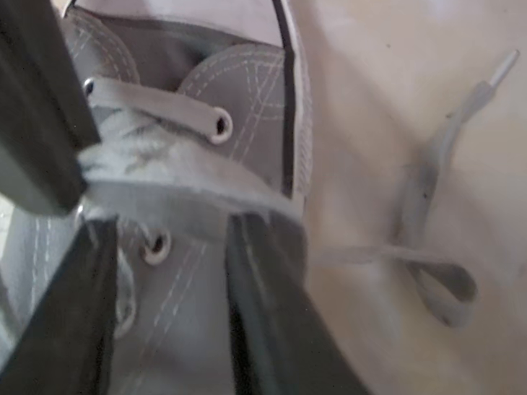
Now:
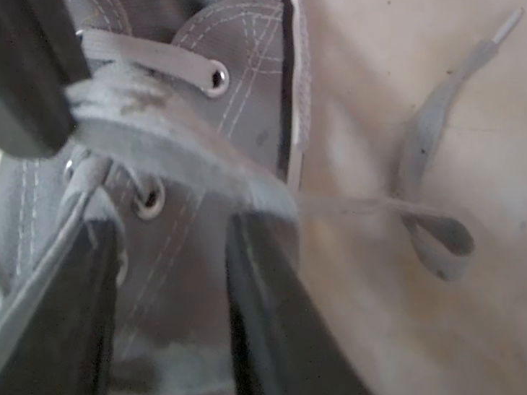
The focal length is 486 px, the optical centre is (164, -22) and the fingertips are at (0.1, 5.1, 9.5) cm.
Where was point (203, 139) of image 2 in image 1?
[207, 184]
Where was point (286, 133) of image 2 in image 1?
[288, 177]
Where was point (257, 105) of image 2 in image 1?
[259, 149]
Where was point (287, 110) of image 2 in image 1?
[289, 154]
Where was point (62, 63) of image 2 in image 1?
[75, 131]
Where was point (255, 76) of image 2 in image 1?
[258, 123]
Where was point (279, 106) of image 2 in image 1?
[281, 151]
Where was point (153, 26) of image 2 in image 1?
[160, 74]
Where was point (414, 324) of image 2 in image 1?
[417, 369]
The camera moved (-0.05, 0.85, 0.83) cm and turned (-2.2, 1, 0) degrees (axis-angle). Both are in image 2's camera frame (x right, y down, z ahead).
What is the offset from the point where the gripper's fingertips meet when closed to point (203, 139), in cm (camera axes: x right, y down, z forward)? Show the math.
In image 1: (207, 184)
Lens distortion: small, but non-square pixels can throw off triangulation
Estimated depth ≈ 8.7 cm
Right of the camera ≈ 0.7 cm
Down from the camera ≈ 2.7 cm
Offset = (right, down, depth) − fingertips = (0.7, 2.7, 8.7) − (0.1, 5.1, 9.5) = (0.6, -2.4, -0.8) cm
Between the fingers? no
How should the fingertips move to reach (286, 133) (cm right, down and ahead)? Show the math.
In image 1: (288, 177)
Lens distortion: small, but non-square pixels can throw off triangulation
Estimated depth ≈ 13.0 cm
Right of the camera ≈ 3.3 cm
Down from the camera ≈ 3.9 cm
Offset = (right, down, depth) − fingertips = (3.3, 3.9, 13.0) − (0.1, 5.1, 9.5) = (3.2, -1.2, 3.5) cm
Between the fingers? no
